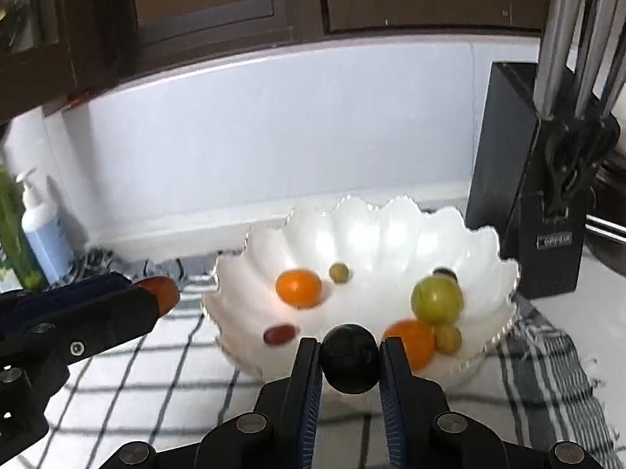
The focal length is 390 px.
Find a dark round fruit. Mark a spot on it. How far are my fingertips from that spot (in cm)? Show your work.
Where the fingertips would meet: at (353, 351), depth ~ 12.9 cm
Dark round fruit: at (349, 351), depth ~ 11.6 cm
Ahead = object depth - fingertip depth = 11.6 - 12.9 = -1.3 cm
Right of the fingertips ~ -0.1 cm
Down from the fingertips ~ -0.4 cm
Distance = sqrt(ahead**2 + right**2 + down**2) = sqrt((-1.3)**2 + (-0.1)**2 + (-0.4)**2) = 1.4 cm
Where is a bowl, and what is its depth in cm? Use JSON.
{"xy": [392, 245], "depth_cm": 45.0}
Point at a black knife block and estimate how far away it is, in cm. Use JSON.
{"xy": [511, 174], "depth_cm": 34.1}
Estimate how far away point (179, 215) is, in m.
0.514
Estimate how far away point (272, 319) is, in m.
0.382
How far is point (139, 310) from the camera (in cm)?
12.6
